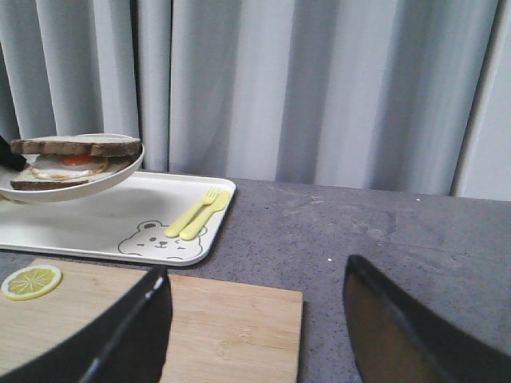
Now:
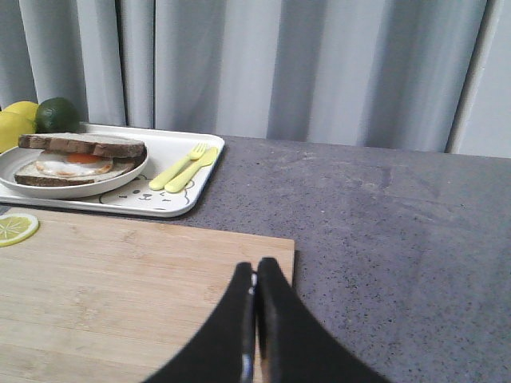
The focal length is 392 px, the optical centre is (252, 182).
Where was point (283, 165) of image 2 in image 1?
[291, 210]
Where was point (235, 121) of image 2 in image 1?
[245, 164]
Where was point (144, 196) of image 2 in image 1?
[160, 244]
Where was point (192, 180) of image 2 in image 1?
[205, 227]
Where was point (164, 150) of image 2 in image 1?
[178, 194]
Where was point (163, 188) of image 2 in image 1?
[178, 235]
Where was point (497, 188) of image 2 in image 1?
[500, 234]
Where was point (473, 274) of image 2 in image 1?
[476, 328]
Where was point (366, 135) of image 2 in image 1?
[372, 178]
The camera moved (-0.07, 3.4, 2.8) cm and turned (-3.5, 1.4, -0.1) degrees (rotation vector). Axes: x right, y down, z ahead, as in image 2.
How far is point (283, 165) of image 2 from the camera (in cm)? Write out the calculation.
Same point in image 1: (291, 210)
Lens distortion: small
Without the rotation = (291, 210) rotated by (3.5, -1.4, 0.1) degrees = (281, 186)
Shift in y = 186 − 165 = 21 px
Pixels from centre = 186 − 182 = 4 px
Depth = (focal length × move down − pixels from centre × move ahead) / shift = (392 × 3.4 − 4 × 2.8) / 21 = (1332.8 − 11.2) / 21 = 1321.6 / 21 = 62.9 cm
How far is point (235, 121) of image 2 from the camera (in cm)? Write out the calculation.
Same point in image 1: (245, 164)
Lens distortion: small
Without the rotation = (245, 164) rotated by (3.5, -1.4, 0.1) degrees = (235, 140)
Shift in y = 140 − 121 = 19 px
Pixels from centre = 140 − 182 = -42 px
Depth = (focal length × move down − pixels from centre × move ahead) / shift = (392 × 3.4 − (-42) × 2.8) / 19 = (1332.8 − (-117.6)) / 19 = 1450.4 / 19 = 76.3 cm
